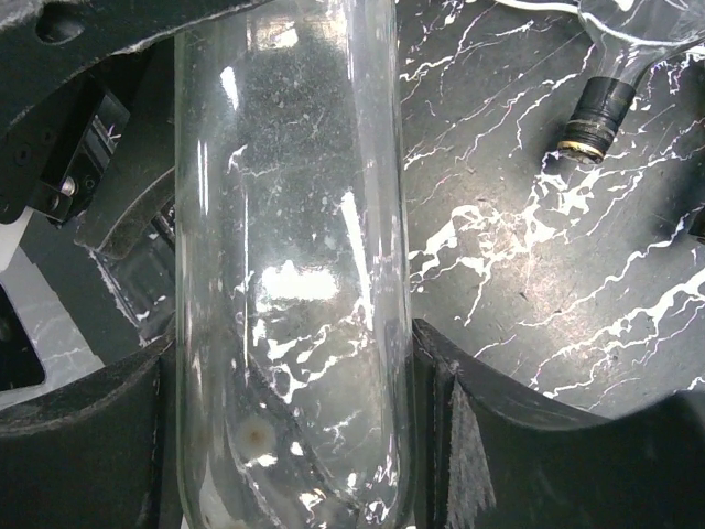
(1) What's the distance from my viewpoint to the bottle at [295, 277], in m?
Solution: Around 0.104 metres.
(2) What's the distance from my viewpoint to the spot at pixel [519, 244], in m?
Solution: Around 0.361 metres.
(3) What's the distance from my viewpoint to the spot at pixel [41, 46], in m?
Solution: Around 0.086 metres.
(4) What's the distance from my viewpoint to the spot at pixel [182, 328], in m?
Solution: Around 0.112 metres.
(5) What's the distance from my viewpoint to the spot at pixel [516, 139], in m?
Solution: Around 0.360 metres.
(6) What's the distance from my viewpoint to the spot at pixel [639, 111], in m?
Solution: Around 0.346 metres.
